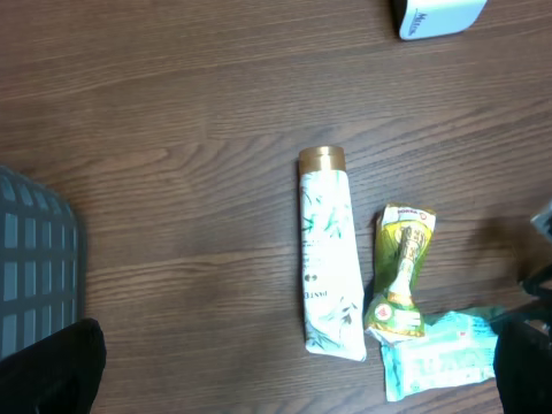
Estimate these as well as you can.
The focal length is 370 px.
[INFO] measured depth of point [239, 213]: 413 millimeters
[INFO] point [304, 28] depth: 439 millimeters
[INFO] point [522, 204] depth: 406 millimeters
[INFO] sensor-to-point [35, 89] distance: 437 millimeters
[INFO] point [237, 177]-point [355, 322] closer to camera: Point [355, 322]
